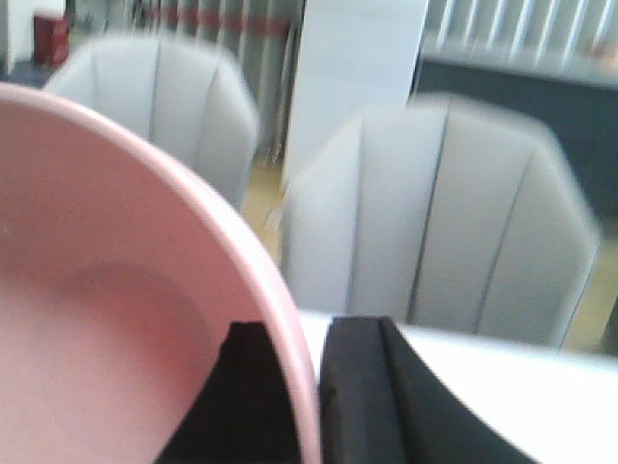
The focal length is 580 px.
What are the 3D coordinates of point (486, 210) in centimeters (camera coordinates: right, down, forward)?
(29.4, -3.6, 96.7)

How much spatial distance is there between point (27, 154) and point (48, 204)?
0.017 m

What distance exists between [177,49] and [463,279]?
2.943 feet

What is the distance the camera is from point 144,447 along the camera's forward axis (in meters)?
0.149

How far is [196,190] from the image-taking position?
3.80 inches

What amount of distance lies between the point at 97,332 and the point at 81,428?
2.5cm

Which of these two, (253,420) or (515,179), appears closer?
(253,420)

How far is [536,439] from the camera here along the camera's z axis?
45.7 centimetres

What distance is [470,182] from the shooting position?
0.977 m

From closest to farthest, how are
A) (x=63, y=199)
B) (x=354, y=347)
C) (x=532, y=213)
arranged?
(x=354, y=347) < (x=63, y=199) < (x=532, y=213)

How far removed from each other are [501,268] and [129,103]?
937 millimetres

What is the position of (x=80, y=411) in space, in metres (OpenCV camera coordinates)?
(-0.059, 0.047, 0.152)

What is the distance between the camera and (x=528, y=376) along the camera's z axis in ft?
1.748

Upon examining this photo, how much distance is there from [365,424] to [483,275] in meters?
0.938

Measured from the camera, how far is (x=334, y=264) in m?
0.982

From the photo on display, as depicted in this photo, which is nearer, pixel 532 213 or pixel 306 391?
pixel 306 391

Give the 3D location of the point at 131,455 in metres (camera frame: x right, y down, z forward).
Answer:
(-0.045, 0.056, 0.149)

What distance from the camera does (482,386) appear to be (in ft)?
1.674

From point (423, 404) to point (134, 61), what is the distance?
1.437 metres

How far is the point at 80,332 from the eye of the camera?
15.3 centimetres

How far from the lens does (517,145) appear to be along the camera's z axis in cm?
96.0

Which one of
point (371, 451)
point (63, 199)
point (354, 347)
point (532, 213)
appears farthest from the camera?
point (532, 213)

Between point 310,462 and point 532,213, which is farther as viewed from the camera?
point 532,213
